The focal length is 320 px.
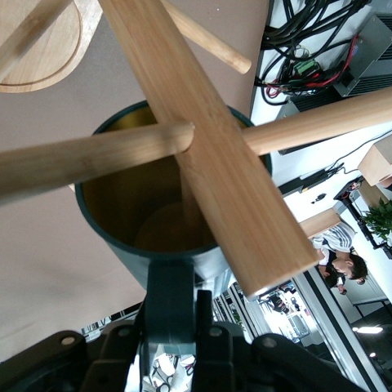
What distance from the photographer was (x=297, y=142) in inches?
4.01

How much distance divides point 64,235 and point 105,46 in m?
0.446

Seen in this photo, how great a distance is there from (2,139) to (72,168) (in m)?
0.374

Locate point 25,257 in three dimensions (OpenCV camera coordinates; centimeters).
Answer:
(-36.3, 13.1, 67.1)

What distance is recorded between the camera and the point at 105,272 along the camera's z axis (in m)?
0.994

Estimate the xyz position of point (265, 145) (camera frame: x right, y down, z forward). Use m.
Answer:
(0.023, -0.016, 0.102)

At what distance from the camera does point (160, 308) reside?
11.3cm

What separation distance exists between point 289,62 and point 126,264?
0.466m

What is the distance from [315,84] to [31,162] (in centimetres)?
53.4

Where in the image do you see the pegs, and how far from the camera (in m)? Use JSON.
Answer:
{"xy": [56, 167], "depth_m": 0.066}

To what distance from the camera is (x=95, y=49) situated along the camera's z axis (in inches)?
13.01

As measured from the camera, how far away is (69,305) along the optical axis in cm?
115.9

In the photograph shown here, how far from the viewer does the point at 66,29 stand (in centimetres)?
28.9

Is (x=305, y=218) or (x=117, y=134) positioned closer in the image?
(x=117, y=134)

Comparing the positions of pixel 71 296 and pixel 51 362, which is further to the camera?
pixel 71 296

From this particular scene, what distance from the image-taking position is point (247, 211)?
0.305 ft

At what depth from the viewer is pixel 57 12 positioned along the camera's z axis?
164mm

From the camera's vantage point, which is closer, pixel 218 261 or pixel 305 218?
pixel 218 261
